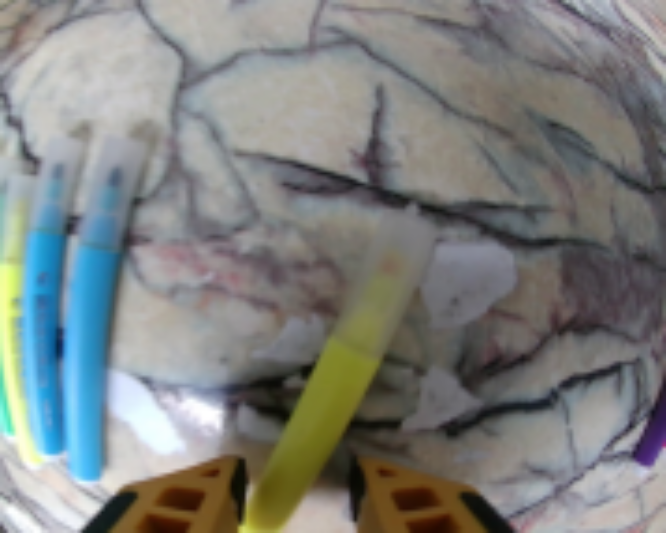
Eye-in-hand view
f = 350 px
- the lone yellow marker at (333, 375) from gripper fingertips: 1 in
